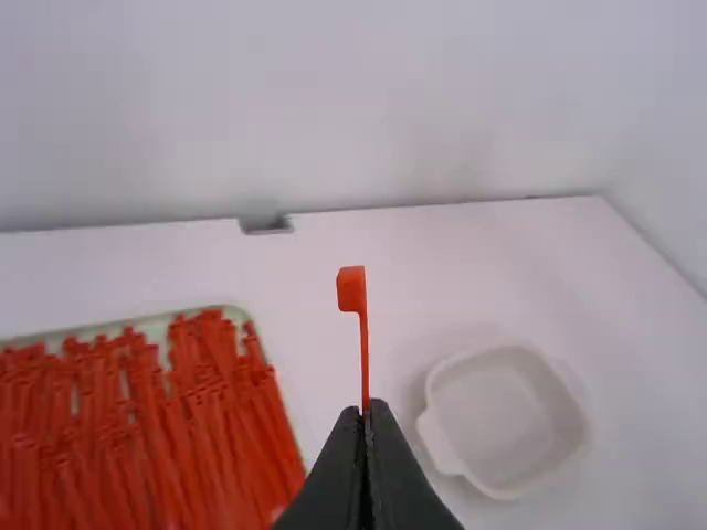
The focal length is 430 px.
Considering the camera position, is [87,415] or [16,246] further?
[16,246]

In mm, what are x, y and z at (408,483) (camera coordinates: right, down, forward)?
(6, 30, 61)

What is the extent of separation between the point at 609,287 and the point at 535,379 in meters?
0.327

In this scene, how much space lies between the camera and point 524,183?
0.816m

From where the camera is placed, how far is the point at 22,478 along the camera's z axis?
29.0cm

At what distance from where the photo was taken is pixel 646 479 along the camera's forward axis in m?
0.498

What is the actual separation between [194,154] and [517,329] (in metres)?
0.457

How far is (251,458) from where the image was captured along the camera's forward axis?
0.352m

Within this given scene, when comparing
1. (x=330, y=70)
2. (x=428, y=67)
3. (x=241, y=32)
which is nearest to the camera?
(x=241, y=32)

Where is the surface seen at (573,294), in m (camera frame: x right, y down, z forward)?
(0.336, 0.040, 0.685)

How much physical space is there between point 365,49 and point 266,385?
35.5 centimetres

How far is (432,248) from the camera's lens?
0.632 metres

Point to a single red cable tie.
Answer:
(363, 353)

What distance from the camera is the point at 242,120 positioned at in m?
0.454

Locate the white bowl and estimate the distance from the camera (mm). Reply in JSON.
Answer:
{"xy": [503, 420], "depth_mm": 476}

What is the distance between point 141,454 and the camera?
324 millimetres

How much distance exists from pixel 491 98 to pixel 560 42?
11.2 cm

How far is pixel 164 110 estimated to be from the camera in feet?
1.337

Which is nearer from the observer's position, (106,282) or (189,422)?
(189,422)
